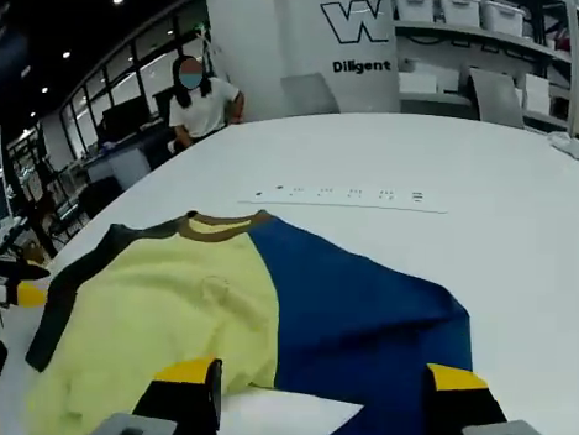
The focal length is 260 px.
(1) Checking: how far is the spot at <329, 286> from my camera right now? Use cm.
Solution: 21.3cm
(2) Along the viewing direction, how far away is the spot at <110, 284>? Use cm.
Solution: 27.3cm
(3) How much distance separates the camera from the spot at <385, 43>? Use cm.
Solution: 188.2cm
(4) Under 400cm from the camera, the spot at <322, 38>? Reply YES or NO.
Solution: YES
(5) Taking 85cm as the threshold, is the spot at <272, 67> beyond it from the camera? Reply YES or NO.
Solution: YES
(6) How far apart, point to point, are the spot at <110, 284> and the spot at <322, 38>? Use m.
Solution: 2.571m
